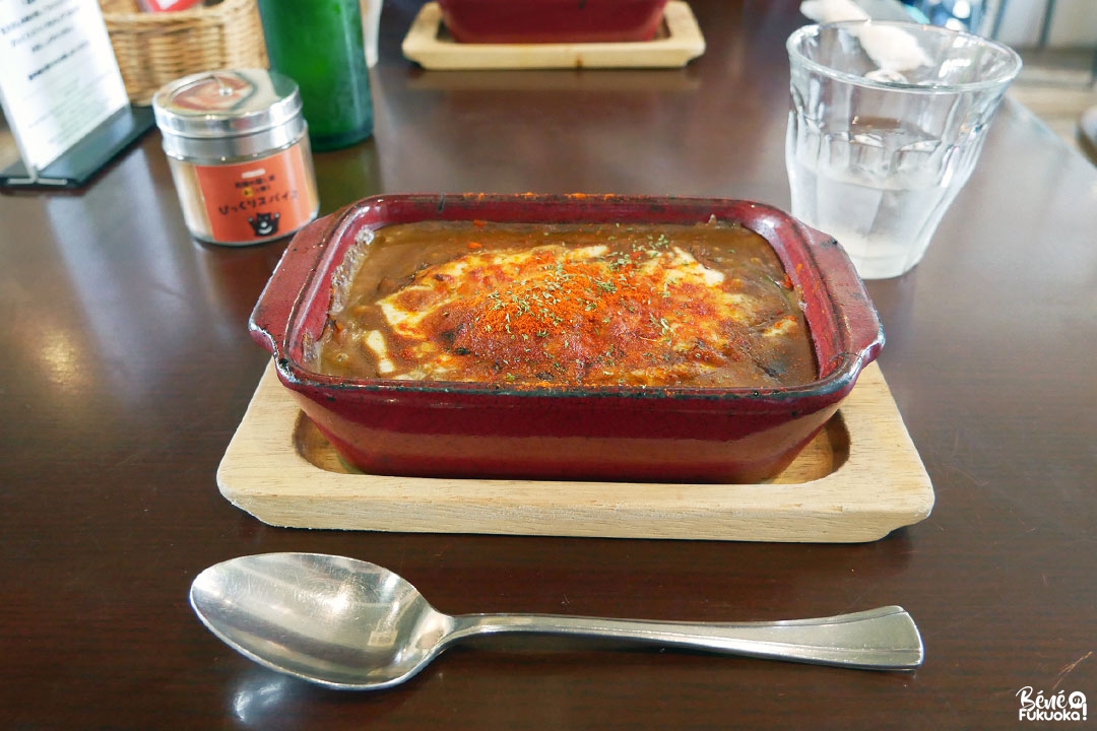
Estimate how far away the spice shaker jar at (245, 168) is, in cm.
42.7
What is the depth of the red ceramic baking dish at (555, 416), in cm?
29.0
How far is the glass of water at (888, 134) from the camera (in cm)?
41.8
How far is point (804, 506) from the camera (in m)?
0.295
